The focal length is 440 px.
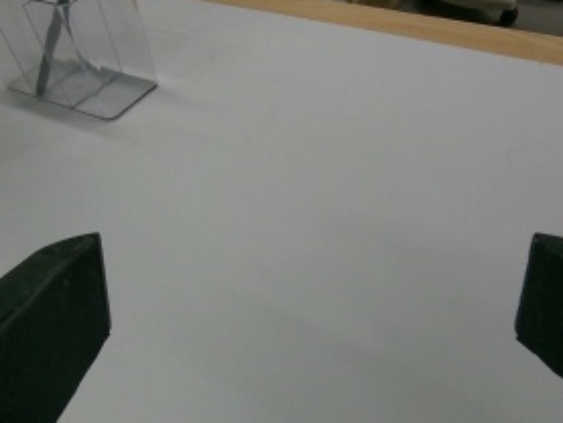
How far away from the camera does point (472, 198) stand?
0.256 m

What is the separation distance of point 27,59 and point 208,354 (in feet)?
0.868

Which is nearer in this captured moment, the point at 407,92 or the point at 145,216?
the point at 145,216

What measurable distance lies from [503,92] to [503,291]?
0.178m

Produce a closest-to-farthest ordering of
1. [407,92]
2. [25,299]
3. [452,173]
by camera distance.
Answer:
1. [25,299]
2. [452,173]
3. [407,92]

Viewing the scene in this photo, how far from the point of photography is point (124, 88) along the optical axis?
1.093 feet

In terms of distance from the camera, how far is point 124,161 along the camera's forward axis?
0.963 feet

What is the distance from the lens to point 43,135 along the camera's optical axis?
319 millimetres

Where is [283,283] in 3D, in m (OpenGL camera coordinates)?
(0.001, -0.036, -0.221)

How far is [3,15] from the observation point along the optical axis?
0.977 feet

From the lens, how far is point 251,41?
0.399m

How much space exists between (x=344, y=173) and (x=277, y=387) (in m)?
0.139

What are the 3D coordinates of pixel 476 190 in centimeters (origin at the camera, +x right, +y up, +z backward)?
(11.4, 1.2, -26.0)

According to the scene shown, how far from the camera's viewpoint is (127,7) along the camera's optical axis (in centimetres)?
30.3

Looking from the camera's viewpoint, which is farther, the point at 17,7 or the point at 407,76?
the point at 407,76

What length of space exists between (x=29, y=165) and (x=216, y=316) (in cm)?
18.3

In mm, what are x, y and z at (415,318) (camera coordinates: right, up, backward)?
(62, -50, -205)

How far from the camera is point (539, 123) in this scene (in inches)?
11.80

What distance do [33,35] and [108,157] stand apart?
0.097 meters

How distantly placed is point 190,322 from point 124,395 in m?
0.042

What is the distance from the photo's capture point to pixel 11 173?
0.291 m

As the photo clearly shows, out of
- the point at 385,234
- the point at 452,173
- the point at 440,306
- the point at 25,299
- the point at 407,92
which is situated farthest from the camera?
the point at 407,92

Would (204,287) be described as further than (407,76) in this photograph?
No
